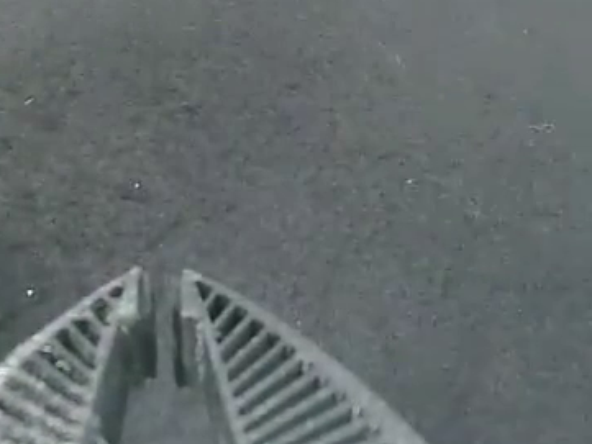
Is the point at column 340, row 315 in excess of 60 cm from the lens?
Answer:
no
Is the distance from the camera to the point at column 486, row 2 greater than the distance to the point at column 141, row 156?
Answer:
yes
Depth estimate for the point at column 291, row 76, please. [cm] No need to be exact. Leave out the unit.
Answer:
28
